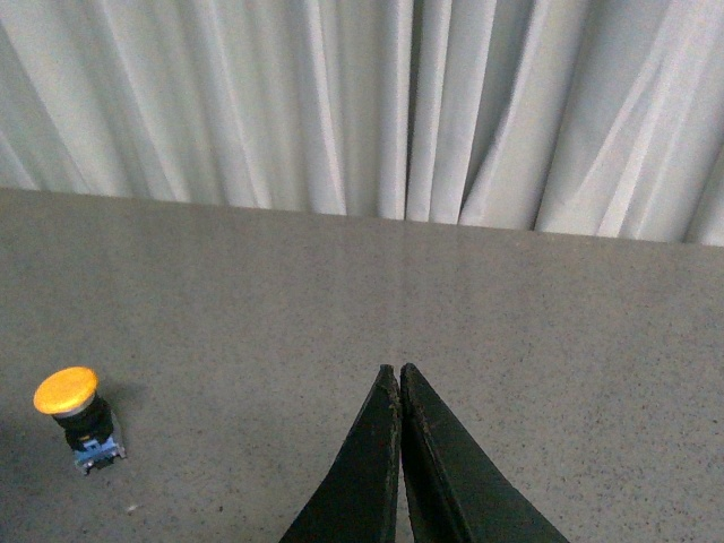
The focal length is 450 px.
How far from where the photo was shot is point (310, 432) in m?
0.36

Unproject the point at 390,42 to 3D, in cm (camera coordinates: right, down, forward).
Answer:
(3.2, -26.4, 50.4)

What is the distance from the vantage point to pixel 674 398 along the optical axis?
373mm

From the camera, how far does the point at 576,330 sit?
1.467 feet

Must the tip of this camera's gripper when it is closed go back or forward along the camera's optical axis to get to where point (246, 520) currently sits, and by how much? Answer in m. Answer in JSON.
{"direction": "forward", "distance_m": 0.198}

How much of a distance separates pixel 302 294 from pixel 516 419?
25.9 cm

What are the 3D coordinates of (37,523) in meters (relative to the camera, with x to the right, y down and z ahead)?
(-0.218, 0.165, 0.300)

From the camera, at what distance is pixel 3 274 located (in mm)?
550

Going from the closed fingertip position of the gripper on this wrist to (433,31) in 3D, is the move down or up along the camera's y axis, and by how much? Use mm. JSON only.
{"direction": "up", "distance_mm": 287}

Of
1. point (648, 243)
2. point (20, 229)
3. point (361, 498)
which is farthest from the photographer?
point (20, 229)

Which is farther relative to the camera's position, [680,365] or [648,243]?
[648,243]

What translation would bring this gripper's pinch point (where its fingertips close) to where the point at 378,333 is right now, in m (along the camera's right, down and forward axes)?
(0.008, 0.034, 0.351)

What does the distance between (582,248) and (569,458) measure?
0.32 m

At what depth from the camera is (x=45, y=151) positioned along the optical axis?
719 mm

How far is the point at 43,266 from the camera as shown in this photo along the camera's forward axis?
56.6 cm

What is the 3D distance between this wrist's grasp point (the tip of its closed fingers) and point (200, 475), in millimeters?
286

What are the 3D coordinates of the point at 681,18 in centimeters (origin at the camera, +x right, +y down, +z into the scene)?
(30.0, -24.3, 42.0)

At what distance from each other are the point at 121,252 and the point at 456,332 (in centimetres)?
44.4

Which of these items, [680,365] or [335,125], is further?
[335,125]

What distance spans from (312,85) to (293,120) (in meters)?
0.08

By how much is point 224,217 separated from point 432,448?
0.65 m

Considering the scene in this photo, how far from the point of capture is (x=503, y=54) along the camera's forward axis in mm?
490

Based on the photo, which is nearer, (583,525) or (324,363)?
(583,525)

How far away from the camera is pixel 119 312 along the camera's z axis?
48.6cm

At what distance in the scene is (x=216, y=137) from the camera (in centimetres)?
63.8

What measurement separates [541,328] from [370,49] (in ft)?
1.25

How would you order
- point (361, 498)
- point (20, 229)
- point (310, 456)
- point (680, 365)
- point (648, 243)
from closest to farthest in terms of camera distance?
1. point (361, 498)
2. point (310, 456)
3. point (680, 365)
4. point (648, 243)
5. point (20, 229)
